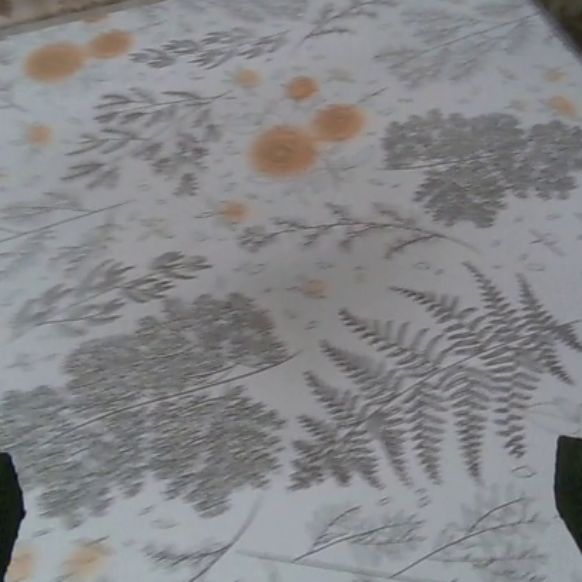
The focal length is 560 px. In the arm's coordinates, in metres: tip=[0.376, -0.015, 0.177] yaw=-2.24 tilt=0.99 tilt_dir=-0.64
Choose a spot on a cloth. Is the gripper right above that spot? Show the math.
Cloth: at (288, 494)
Where the gripper would land: (307, 553)
Error right in the picture ≈ -0.007 m
Error up in the picture ≈ 0.024 m
Picture right, in the arm's axes = (cos(yaw), sin(yaw)) = (cos(-2.24), sin(-2.24)) = (-0.620, -0.784)
Picture up, in the arm's axes = (-sin(yaw), cos(yaw)) = (0.784, -0.620)
Move = error right · picture right + error up · picture up = -0.007 · (-0.620, -0.784) + 0.024 · (0.784, -0.620) = (0.023, -0.009) m
New position = tip + move = (0.376, -0.015) + (0.023, -0.009) = (0.399, -0.024) m
Length of the move = √(0.023² + (-0.009)²) = 0.025 m
Lined up (within 0.02 m)? 0.025 ≥ 0.02, so no
